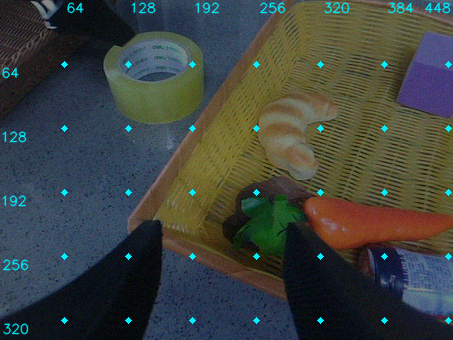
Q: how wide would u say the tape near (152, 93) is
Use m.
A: The real-world width of the tape near (152, 93) is close to 0.105 metres.
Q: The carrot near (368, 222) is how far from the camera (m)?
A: Seen from the camera, the carrot near (368, 222) lies at a depth of 0.272 metres.
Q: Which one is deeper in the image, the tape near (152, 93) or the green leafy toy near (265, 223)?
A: Between the tape near (152, 93) and the green leafy toy near (265, 223), the one that lies farther from the camera is the tape.
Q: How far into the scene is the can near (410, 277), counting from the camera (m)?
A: The depth at the can near (410, 277) is 0.239 metres.
